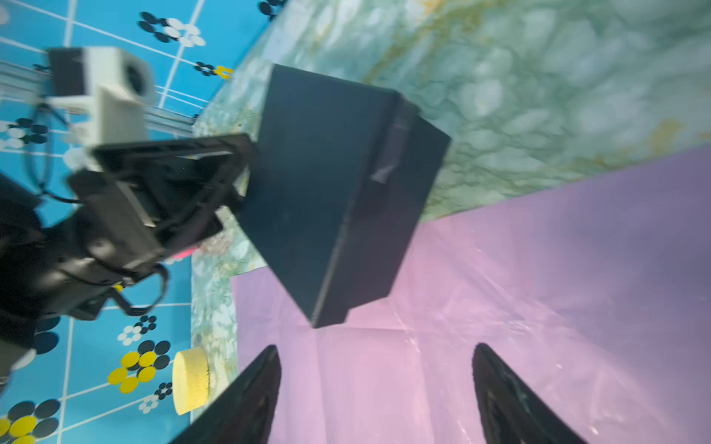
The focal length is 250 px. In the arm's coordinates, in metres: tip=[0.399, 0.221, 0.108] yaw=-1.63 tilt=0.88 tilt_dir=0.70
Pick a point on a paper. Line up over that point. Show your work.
Paper: pixel (501, 307)
Spot straight below the gripper: (460, 313)
Offset right in the image ≈ 0.025 m
Offset up in the image ≈ 0.006 m
Image right, in the arm's axes = (cos(yaw), sin(yaw)) = (cos(-1.63), sin(-1.63)) = (-0.059, -0.998)
Image up, in the arm's axes = (-sin(yaw), cos(yaw)) = (0.998, -0.059)
Move = offset right * image right + offset up * image up = 0.025 * (-0.059, -0.998) + 0.006 * (0.998, -0.059) = (0.005, -0.025) m
New position = tip + move = (0.399, 0.221) + (0.005, -0.025) = (0.404, 0.196) m
Length of the move = sqrt(0.005^2 + (-0.025)^2) = 0.025 m
Already lined up (within 0.02 m)? 0.025 >= 0.02, so no
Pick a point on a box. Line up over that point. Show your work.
Box: pixel (327, 184)
Spot straight below the gripper: (460, 313)
Offset right in the image ≈ -0.044 m
Offset up in the image ≈ 0.074 m
Image right, in the arm's axes = (cos(yaw), sin(yaw)) = (cos(-1.63), sin(-1.63)) = (-0.059, -0.998)
Image up, in the arm's axes = (-sin(yaw), cos(yaw)) = (0.998, -0.059)
Move = offset right * image right + offset up * image up = -0.044 * (-0.059, -0.998) + 0.074 * (0.998, -0.059) = (0.076, 0.040) m
New position = tip + move = (0.399, 0.221) + (0.076, 0.040) = (0.475, 0.261) m
Length of the move = sqrt(0.076^2 + 0.040^2) = 0.086 m
Already lined up (within 0.02 m)? 0.086 >= 0.02, so no
